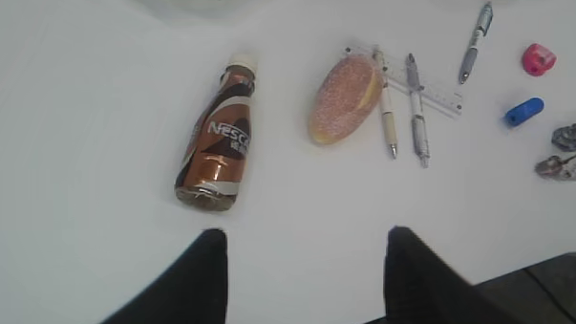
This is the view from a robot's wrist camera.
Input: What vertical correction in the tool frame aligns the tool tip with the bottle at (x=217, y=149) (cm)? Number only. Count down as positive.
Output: 9.0
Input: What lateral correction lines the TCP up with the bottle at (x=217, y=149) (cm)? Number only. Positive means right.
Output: -7.8
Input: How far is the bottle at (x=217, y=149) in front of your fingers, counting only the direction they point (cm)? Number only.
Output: 29.3
